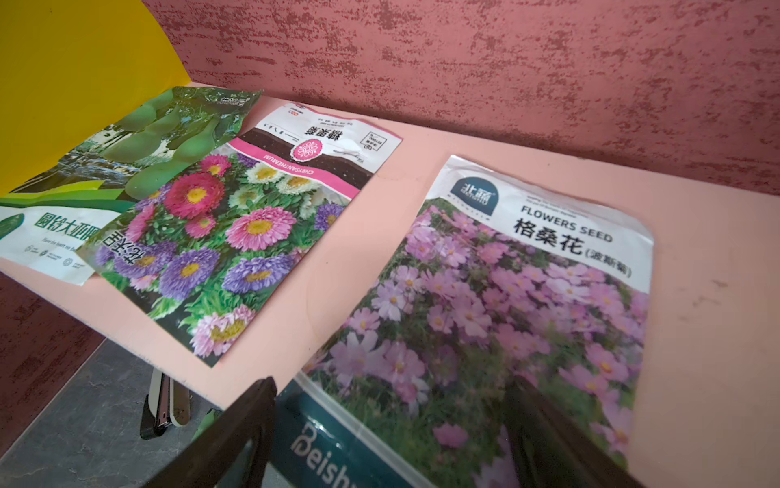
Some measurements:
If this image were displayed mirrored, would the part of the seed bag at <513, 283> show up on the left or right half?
left
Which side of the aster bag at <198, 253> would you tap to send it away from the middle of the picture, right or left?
right
